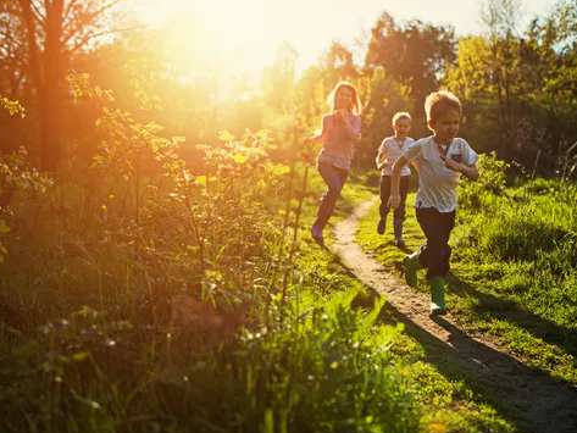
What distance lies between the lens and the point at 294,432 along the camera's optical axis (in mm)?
2087

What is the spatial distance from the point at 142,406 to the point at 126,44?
10.5 meters

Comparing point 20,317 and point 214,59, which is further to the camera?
point 214,59

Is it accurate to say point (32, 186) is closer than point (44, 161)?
Yes

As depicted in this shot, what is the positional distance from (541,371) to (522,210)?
4632mm

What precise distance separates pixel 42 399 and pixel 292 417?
1.11 metres

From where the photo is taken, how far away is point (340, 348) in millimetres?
2597

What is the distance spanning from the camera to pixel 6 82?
1329cm

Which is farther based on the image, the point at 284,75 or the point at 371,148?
the point at 284,75

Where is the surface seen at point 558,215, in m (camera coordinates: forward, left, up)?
(6.91, -4.25, 0.02)

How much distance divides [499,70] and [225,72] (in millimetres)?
16303

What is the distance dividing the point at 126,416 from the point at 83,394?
46 centimetres

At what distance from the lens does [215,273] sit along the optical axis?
281cm

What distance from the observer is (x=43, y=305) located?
361 cm

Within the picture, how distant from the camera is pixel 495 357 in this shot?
3.54 meters

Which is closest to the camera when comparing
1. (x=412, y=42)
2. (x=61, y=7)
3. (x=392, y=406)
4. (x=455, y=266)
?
(x=392, y=406)

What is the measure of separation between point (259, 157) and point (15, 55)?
32.3ft

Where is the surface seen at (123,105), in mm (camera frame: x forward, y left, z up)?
(13934, 4883, 3323)

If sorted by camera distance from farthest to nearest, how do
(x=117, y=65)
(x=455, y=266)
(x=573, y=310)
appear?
(x=117, y=65), (x=455, y=266), (x=573, y=310)

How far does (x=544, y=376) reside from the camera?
3195 mm

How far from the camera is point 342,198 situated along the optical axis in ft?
48.5

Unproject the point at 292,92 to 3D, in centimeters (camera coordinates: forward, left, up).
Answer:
(3854, -37, 1056)

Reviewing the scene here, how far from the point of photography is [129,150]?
13.4ft
